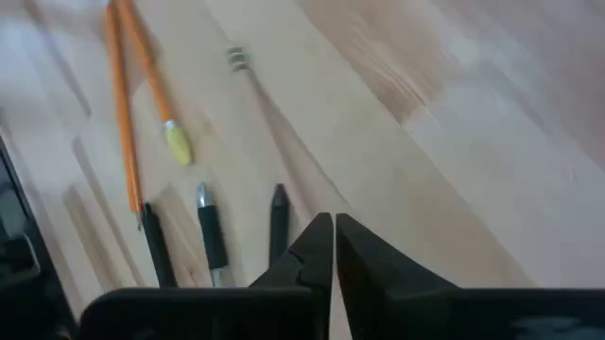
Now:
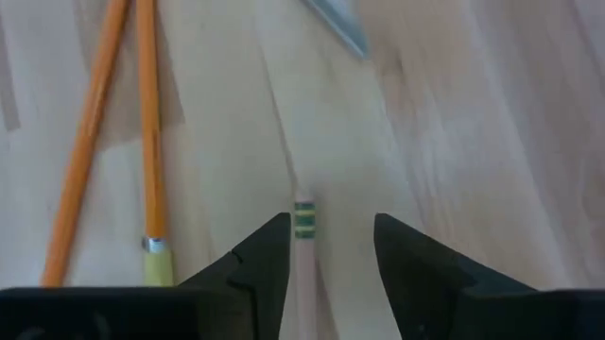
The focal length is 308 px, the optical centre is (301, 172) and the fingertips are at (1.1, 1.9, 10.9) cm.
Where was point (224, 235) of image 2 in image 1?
[206, 105]
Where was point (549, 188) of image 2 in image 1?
out of view
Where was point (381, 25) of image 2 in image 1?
out of view
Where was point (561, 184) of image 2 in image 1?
out of view
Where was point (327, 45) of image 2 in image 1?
out of view
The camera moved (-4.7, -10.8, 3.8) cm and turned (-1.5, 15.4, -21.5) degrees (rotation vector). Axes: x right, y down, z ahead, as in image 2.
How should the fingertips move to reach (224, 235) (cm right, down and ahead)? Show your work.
In image 1: (206, 105)
Lens distortion: small
With the camera's turn undone = (206, 105) rotated by (1.5, -15.4, 21.5) degrees = (145, 37)
Shift in y = 37 − 235 = -198 px
Pixels from centre = 37 − 172 = -135 px
Depth = (focal length × move down − pixels from centre × move ahead) ÷ shift = (308 × (-10.8) − (-135) × 3.8) ÷ (-198) = (-3326.4 − (-513)) ÷ (-198) = -2813.4 ÷ (-198) = 14.2 cm
Right of the camera = (x − centre x) × depth ÷ focal length = (224 − 301) × 14.2 ÷ 308 = -3.5 cm
Down from the camera = (y − centre y) × depth ÷ focal length = (235 − 172) × 14.2 ÷ 308 = 2.9 cm
Offset = (right, down, depth) − fingertips = (-3.5, 2.9, 14.2) − (1.1, 1.9, 10.9) = (-4.6, 1.0, 3.3) cm
Between the fingers? no
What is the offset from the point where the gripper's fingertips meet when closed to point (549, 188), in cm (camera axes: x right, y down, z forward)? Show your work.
In image 1: out of view, so can't triangulate
Depth by eye ≈ 11.3 cm
Right of the camera = (x − centre x) × depth ÷ focal length = (549 − 301) × 11.3 ÷ 308 = 9.1 cm
Down from the camera = (y − centre y) × depth ÷ focal length = (188 − 172) × 11.3 ÷ 308 = 0.6 cm
Offset = (right, down, depth) − fingertips = (9.1, 0.6, 11.3) − (1.1, 1.9, 10.9) = (8.0, -1.3, 0.4) cm
Between the fingers? no
